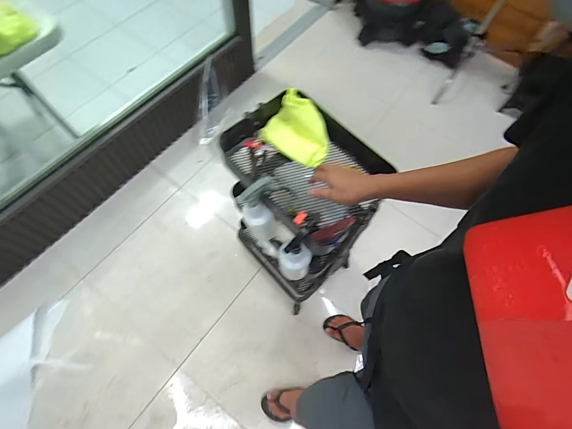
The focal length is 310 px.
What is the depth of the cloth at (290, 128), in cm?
88.3
